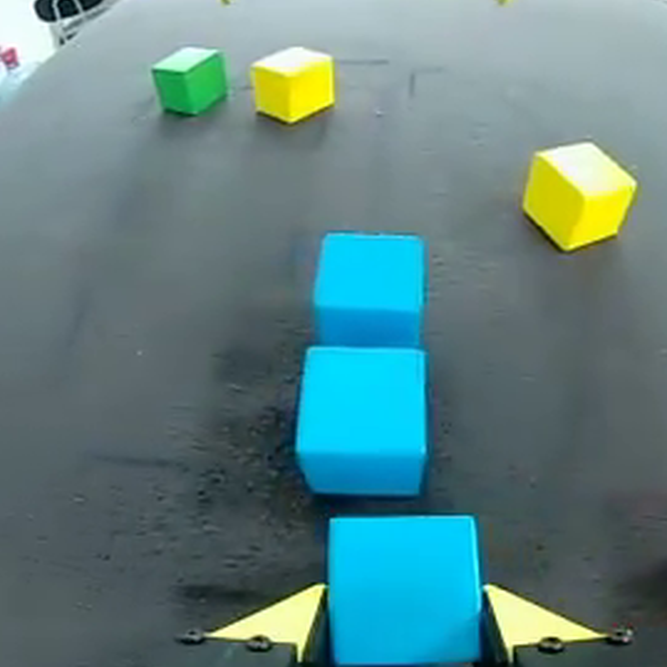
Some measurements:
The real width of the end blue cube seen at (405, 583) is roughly 3.0 centimetres.
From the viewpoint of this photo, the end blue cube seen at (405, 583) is 9.8 centimetres away.
